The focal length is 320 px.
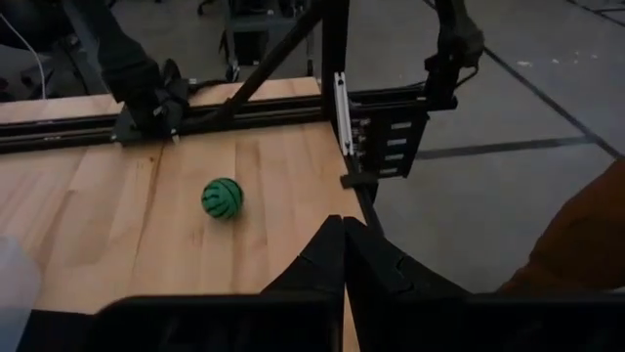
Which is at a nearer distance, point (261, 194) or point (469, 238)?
point (261, 194)

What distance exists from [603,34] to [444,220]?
10.728 feet

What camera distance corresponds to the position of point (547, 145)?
1962 mm

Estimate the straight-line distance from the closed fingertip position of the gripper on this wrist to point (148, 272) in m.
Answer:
0.409

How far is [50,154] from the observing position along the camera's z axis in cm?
59.2

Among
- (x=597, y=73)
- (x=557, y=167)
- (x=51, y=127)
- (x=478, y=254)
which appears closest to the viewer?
(x=51, y=127)

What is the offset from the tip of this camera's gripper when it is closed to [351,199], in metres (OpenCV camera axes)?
(0.049, 0.016, 0.411)

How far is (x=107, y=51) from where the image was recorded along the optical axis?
1.639ft

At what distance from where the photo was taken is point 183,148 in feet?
1.986

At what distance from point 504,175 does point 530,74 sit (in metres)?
1.375

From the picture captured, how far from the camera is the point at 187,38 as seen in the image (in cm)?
296.5

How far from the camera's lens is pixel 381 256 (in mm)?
75

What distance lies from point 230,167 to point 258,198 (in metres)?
0.093

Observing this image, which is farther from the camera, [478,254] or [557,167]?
[557,167]

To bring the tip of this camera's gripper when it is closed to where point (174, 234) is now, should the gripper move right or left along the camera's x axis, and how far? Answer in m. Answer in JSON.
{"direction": "left", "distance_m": 0.220}

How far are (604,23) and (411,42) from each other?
91.22 inches

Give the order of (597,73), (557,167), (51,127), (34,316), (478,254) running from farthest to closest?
(597,73)
(557,167)
(478,254)
(51,127)
(34,316)

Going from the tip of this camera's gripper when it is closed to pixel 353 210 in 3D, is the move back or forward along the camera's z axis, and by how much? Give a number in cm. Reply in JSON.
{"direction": "forward", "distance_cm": 39.4}

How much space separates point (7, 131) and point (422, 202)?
154.7cm

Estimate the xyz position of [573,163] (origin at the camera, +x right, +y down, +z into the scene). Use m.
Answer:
(1.532, -0.088, 1.851)

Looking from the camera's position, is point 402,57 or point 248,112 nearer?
point 248,112

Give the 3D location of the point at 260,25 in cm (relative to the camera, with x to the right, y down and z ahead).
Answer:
(-41.9, -116.3, 239.7)

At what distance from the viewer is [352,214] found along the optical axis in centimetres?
49.9

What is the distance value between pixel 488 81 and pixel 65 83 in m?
3.237

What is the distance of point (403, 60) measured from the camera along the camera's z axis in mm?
2662

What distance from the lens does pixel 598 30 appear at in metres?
3.259

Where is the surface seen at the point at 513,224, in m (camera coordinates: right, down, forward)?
(0.970, 0.224, 1.536)
